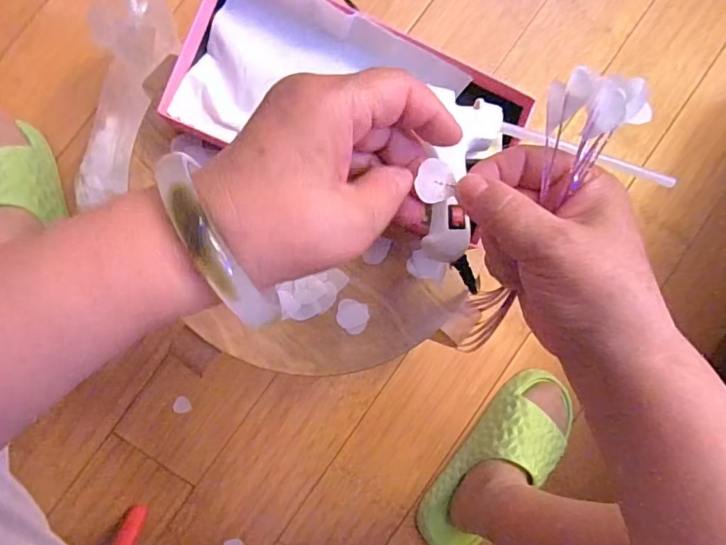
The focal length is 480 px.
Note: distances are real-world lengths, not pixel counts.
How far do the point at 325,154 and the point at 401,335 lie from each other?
192mm

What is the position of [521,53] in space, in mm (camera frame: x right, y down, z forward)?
(224, -309, 694)

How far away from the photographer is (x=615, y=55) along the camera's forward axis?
70.2cm

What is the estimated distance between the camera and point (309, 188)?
0.577ft

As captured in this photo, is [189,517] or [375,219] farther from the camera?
[189,517]

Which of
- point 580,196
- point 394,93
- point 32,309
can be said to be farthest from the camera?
point 580,196

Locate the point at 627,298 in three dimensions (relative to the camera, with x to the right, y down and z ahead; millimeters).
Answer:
(112, 11, 206)

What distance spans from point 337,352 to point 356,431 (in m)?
0.34

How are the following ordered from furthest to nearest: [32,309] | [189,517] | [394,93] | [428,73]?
[189,517] → [428,73] → [394,93] → [32,309]

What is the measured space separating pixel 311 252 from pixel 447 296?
0.19 meters

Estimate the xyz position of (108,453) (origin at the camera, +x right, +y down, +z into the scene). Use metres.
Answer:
(-0.311, 0.222, 0.579)

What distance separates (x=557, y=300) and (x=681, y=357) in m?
0.06

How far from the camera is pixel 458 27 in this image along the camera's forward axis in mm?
685

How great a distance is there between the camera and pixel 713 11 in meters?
0.72

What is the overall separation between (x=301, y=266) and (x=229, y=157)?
0.05m

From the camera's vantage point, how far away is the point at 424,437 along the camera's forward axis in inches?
25.58

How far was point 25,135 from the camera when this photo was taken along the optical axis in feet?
1.88

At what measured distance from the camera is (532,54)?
2.278ft

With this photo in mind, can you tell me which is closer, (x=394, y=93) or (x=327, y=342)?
(x=394, y=93)

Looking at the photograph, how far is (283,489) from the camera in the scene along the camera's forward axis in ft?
2.03

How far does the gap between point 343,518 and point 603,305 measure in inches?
21.32

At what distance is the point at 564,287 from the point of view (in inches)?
8.32
